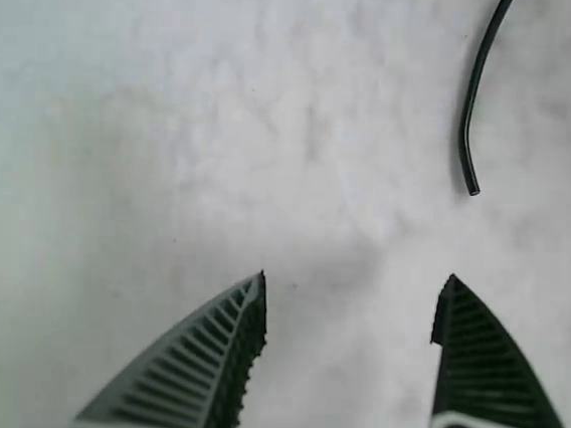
How far does pixel (158, 291) sit from pixel (189, 395)? Use millimeters. Roughly is fine. Leave out the unit.
74
In this picture, how far from the camera is pixel (189, 395)? Use millimeters. Roughly is fine. Leave out the unit.
86
How far is pixel (570, 194) from pixel (543, 421)? Use millimeters. Roughly is fine. Leave out the unit.
82
how far apart pixel (311, 93) and pixel (105, 351)
Use millimeters. Roughly is fine. Leave out the unit.
111
Is the separation between pixel (158, 291) and the camera under 400 millimetres?
Yes.
What is the distance between the camera and pixel (311, 93)? Use millimeters. Roughly is fine. Leave out the unit.
152
